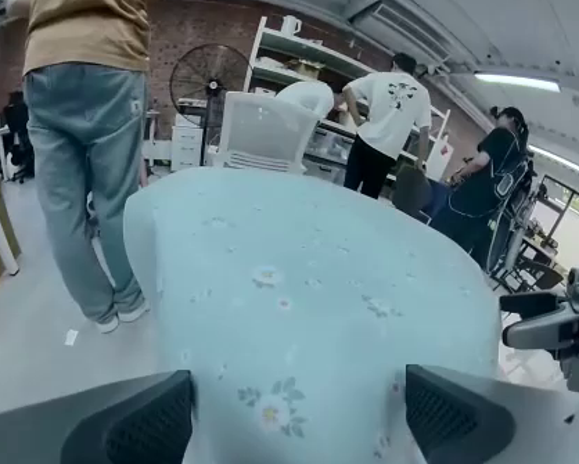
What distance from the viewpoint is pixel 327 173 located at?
9.505 feet

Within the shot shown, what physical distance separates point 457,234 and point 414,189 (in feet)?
1.80

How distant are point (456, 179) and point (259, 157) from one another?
1469mm

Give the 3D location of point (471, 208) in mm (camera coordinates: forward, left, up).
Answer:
(1224, -1296, 226)

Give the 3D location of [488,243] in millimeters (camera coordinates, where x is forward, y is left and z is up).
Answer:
(1172, -1446, -15)

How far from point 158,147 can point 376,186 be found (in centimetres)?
290.9

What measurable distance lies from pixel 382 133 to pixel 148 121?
114.76 inches

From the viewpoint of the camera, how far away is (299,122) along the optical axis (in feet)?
3.34

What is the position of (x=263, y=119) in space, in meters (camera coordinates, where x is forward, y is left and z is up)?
(0.991, 0.126, 0.547)

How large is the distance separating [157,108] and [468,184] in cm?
364.3

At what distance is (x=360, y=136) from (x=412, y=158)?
7.473ft

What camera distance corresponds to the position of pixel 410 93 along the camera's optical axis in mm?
1231

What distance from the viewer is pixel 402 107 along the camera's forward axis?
128.2 centimetres

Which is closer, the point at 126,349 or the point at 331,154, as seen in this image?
the point at 126,349

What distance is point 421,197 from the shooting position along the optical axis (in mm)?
1598

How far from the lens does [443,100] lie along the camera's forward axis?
315.2 cm

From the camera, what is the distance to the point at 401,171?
5.990ft

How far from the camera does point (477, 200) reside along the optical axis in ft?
3.90

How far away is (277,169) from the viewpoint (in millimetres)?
1189

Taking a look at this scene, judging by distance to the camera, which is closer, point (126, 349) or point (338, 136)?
point (126, 349)
